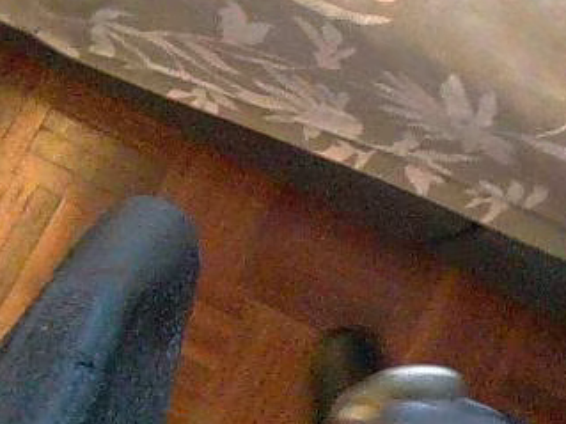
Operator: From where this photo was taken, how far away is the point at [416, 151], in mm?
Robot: roughly 407 mm
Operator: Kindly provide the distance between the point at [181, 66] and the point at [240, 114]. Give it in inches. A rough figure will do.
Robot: roughly 2 in
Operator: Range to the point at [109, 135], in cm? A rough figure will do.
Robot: roughly 69 cm
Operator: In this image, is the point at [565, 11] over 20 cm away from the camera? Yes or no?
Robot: yes
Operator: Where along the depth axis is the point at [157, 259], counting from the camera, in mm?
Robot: roughly 86 mm
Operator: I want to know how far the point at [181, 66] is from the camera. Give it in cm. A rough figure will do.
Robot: roughly 44 cm
